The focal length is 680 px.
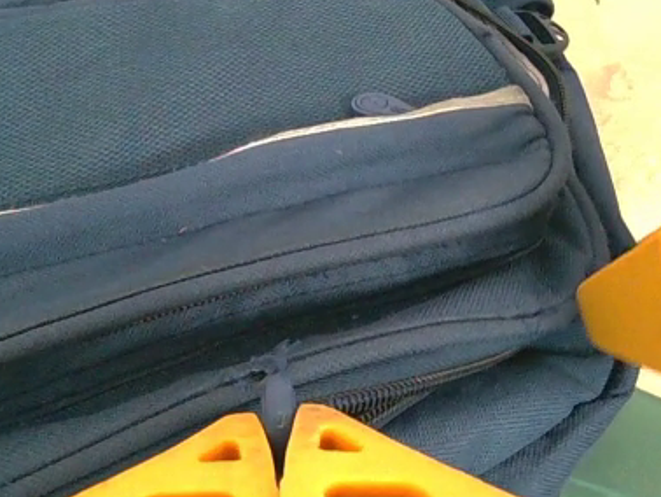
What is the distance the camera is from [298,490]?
7.1 centimetres

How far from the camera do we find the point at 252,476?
7.4 centimetres

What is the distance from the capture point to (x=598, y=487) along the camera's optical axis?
26.5 cm

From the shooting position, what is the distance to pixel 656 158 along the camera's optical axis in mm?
377

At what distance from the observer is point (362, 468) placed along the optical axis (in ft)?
0.252

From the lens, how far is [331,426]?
0.087m

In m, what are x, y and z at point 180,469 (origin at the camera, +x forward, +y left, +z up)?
(0.076, 0.017, -0.024)

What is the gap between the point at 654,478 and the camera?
27.1 centimetres

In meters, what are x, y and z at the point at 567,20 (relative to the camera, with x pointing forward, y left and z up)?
(0.412, -0.142, 0.137)

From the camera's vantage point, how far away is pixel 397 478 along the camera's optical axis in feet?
0.245

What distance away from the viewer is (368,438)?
0.275 ft

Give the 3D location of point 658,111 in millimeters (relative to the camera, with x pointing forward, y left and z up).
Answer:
(395, -184, 78)
